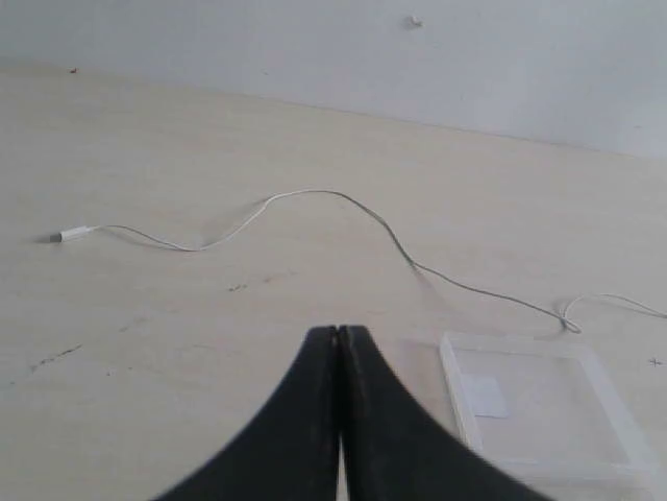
tool tip to the case seen at (542, 402): 276 millimetres
